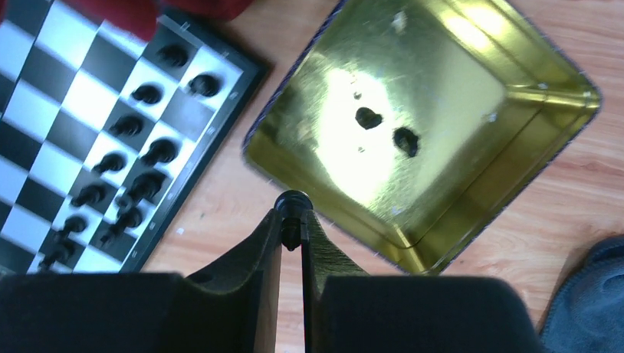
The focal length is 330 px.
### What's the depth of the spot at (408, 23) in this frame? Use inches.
Close to 9 inches.

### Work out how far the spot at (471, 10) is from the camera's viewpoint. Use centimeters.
It's about 22 centimeters away.

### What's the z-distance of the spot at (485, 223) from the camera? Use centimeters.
23 centimeters, roughly.

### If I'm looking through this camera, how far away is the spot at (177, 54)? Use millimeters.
The spot at (177, 54) sits about 222 millimeters away.

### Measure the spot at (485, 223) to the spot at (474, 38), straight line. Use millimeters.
roughly 133 millimeters

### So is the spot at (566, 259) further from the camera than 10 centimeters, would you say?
Yep

